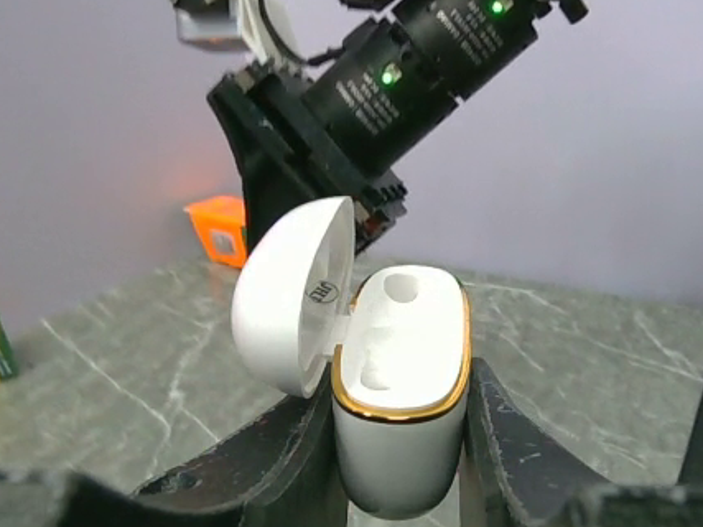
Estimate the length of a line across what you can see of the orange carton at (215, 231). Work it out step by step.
Real size ~ 9.7 cm
Opposite edges: (214, 196), (216, 262)
Apparent size = sqrt((216 - 214)**2 + (262 - 196)**2) = 66 px
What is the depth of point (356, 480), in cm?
10.9
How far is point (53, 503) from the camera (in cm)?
3.5
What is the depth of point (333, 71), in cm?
30.3
